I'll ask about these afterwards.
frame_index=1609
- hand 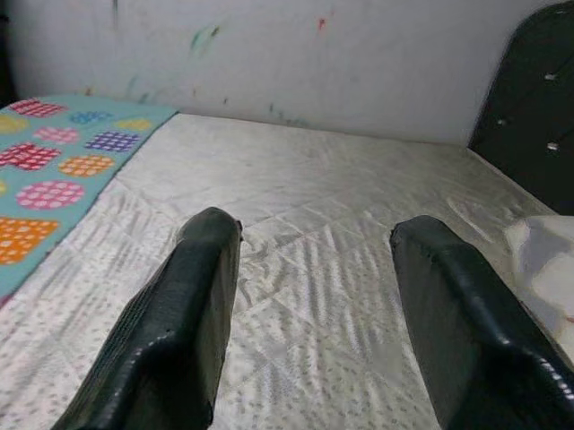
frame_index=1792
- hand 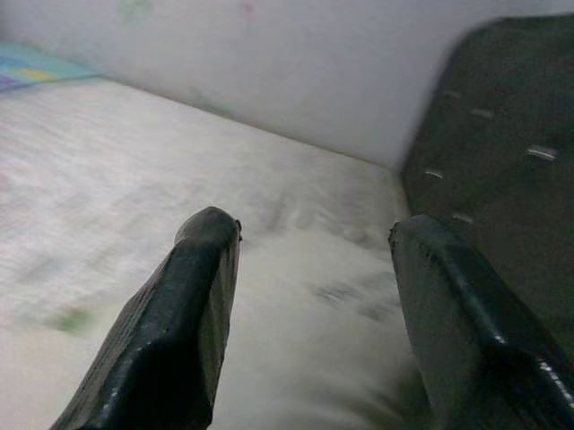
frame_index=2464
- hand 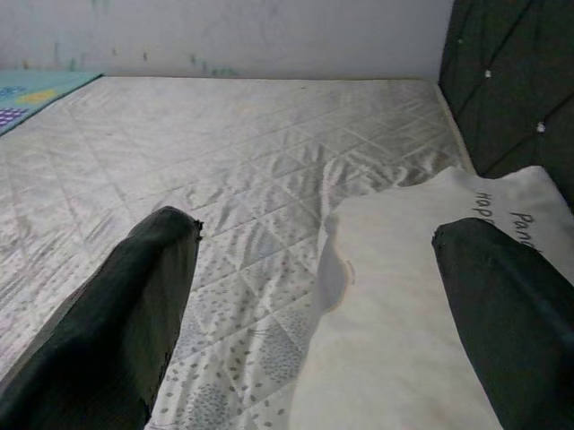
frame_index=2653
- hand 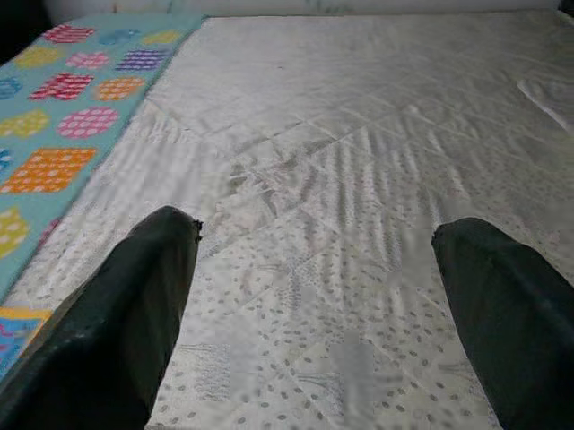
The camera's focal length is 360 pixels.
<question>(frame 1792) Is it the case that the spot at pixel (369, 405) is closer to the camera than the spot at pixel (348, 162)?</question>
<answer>yes</answer>
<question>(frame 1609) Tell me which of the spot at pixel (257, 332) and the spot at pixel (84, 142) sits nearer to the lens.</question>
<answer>Going with the spot at pixel (257, 332).</answer>
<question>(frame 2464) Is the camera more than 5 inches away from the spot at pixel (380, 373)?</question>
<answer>yes</answer>
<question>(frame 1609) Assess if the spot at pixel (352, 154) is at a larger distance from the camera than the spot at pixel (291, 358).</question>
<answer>yes</answer>
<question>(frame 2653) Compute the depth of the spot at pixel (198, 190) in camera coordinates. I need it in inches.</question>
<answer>24.7 inches from the camera.</answer>
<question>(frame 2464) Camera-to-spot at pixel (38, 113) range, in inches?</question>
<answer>About 44.1 inches from the camera.</answer>
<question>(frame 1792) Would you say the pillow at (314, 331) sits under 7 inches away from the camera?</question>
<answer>no</answer>
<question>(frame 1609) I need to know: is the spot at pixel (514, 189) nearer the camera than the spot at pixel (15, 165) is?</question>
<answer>no</answer>
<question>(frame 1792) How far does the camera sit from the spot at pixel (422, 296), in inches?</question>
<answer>The camera is 3.2 inches from the spot at pixel (422, 296).</answer>
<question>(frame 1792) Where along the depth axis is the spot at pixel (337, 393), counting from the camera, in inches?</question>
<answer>The camera is 14.3 inches from the spot at pixel (337, 393).</answer>
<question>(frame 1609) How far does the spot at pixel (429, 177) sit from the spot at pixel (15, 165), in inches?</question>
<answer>Looks like 45.0 inches.</answer>
